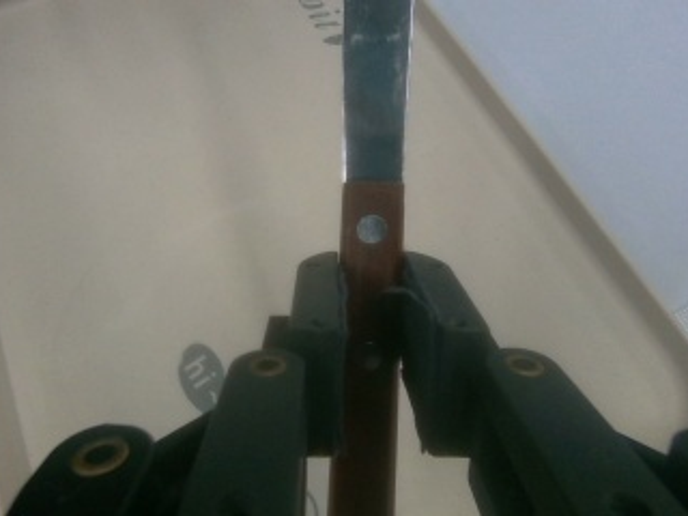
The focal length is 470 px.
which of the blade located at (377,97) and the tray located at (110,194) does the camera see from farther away tray
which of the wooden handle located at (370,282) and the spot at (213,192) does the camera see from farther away spot at (213,192)
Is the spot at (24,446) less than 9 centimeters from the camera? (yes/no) no
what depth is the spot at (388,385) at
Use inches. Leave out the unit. 3.6
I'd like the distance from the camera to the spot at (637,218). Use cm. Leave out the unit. 22.8
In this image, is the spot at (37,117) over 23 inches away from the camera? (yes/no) no
